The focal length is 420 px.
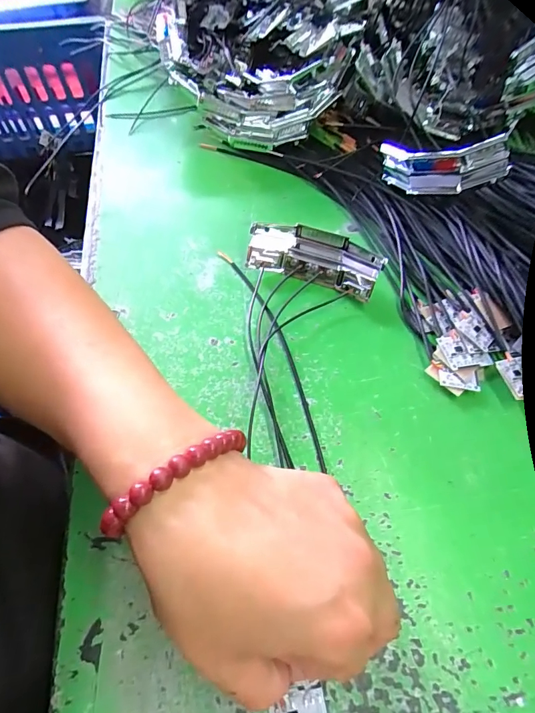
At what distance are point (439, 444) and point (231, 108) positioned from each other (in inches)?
13.47

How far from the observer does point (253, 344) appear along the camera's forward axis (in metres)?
0.290

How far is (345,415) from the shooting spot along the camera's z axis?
0.260 meters

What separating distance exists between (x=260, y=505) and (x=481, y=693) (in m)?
0.140

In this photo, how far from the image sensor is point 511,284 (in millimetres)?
294

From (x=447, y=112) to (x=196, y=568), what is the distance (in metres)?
0.410

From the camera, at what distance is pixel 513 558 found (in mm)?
218

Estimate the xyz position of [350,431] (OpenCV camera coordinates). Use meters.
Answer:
(0.050, 0.045, 0.255)

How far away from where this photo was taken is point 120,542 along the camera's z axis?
222 mm

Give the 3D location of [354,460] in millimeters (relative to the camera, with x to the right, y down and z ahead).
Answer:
(51, 61, 245)

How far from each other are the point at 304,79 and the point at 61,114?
25.57 inches

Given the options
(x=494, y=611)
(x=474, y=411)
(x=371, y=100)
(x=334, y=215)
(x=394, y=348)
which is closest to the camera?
(x=494, y=611)

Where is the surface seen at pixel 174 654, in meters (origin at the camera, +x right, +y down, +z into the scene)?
(-0.043, 0.138, 0.196)

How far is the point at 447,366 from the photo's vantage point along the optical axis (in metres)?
0.271

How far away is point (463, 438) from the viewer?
0.828 feet

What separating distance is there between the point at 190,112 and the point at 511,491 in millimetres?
451

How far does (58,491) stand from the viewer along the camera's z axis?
0.310m

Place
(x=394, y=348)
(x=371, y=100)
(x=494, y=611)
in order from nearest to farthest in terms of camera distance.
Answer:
(x=494, y=611) → (x=394, y=348) → (x=371, y=100)

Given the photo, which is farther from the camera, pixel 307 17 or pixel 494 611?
pixel 307 17

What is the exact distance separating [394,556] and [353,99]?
1.287 ft

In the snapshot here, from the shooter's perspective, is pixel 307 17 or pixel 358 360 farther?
pixel 307 17

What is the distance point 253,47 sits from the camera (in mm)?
414

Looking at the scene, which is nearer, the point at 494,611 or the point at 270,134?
the point at 494,611
